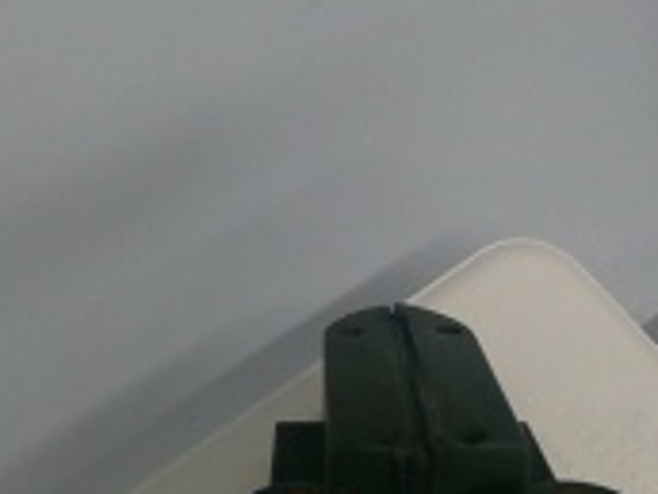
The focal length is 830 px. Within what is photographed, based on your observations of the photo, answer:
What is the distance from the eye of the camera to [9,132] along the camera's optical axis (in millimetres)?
158

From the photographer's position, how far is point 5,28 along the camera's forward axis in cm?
17.0

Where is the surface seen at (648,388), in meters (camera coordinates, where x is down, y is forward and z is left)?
(0.021, 0.121, -0.047)

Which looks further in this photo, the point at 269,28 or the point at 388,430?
the point at 269,28

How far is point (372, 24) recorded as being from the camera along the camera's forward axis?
0.611ft

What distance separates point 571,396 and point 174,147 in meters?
0.089

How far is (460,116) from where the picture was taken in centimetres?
17.8

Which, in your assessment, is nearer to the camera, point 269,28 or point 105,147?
point 105,147

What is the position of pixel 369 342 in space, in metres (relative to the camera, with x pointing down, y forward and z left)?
(0.011, 0.096, -0.005)

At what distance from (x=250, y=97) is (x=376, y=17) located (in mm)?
37

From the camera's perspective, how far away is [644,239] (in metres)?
0.170

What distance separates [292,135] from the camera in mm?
169

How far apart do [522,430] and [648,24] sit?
0.470 feet

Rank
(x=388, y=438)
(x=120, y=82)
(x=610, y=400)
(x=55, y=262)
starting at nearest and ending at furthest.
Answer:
(x=388, y=438), (x=610, y=400), (x=55, y=262), (x=120, y=82)

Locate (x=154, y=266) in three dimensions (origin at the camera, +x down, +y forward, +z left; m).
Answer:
(0.004, 0.150, 0.031)

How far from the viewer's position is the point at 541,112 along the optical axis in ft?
0.597

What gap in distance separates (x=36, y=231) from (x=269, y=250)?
42mm

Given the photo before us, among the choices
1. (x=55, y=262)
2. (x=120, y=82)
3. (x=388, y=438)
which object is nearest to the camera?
(x=388, y=438)

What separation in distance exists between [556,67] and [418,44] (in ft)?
0.103

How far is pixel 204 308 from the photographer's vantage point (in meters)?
0.148

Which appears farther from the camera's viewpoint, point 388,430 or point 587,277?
point 587,277

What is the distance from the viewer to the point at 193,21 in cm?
17.8

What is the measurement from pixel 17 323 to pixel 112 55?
0.061m
